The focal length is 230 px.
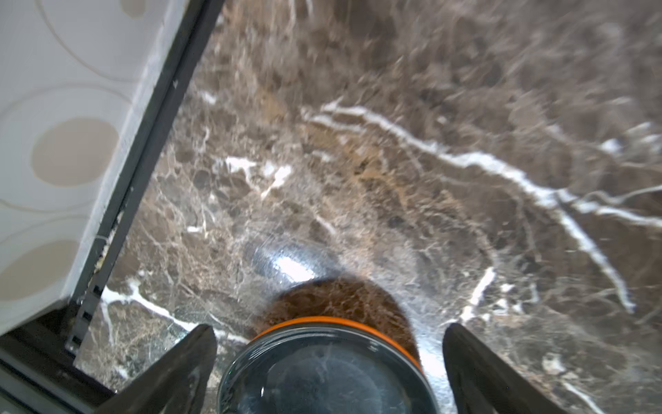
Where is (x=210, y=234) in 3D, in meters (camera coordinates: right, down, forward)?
(-0.083, 0.019, 0.164)

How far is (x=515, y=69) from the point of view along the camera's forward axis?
0.129 meters

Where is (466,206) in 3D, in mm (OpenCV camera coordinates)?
(86, 0, 144)

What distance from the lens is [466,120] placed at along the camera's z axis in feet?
0.444

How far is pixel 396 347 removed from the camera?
14.2 centimetres

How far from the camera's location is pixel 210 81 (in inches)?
5.71

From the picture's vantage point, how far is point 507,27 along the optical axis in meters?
0.125

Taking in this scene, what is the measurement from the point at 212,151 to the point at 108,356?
0.623ft

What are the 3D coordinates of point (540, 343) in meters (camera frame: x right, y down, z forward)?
(0.143, 0.086, 0.156)

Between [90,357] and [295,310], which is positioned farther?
[90,357]

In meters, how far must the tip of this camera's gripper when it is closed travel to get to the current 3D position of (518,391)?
0.061

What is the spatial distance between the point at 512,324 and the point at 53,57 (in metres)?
0.323

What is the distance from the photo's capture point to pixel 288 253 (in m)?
0.161

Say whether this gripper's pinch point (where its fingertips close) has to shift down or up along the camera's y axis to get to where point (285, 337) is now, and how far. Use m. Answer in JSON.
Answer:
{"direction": "down", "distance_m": 0.024}

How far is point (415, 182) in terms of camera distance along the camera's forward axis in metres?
0.145

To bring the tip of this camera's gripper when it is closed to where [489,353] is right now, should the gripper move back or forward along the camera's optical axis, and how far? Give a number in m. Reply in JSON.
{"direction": "back", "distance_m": 0.018}

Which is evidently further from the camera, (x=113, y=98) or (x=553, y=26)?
(x=113, y=98)

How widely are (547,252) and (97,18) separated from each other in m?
0.308

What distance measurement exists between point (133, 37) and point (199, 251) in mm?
148

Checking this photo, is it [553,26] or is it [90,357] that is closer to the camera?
[553,26]

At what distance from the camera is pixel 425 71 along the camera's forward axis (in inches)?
5.23

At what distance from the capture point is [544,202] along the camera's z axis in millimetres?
140

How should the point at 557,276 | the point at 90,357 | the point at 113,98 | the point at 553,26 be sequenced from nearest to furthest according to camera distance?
1. the point at 553,26
2. the point at 557,276
3. the point at 113,98
4. the point at 90,357

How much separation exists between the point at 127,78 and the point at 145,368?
0.215 meters

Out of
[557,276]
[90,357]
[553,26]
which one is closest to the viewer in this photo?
[553,26]

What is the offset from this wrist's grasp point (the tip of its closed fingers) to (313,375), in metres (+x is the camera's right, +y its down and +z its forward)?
(-0.009, 0.053, 0.059)

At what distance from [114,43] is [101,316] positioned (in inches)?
7.54
